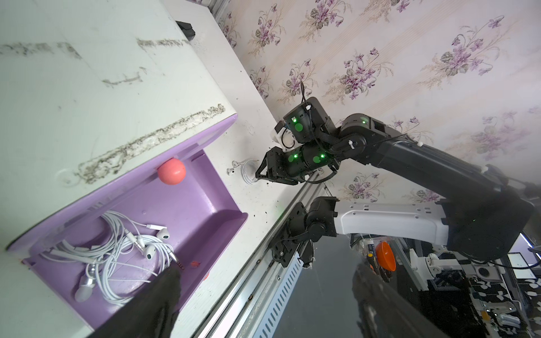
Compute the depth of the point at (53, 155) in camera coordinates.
10.0 centimeters

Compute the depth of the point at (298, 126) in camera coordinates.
36.1 centimeters

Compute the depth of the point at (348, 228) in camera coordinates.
41.8 centimeters

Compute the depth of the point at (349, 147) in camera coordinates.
33.0 centimeters

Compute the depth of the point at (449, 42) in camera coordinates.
49.3 centimeters

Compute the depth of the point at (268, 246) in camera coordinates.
47.2 centimeters

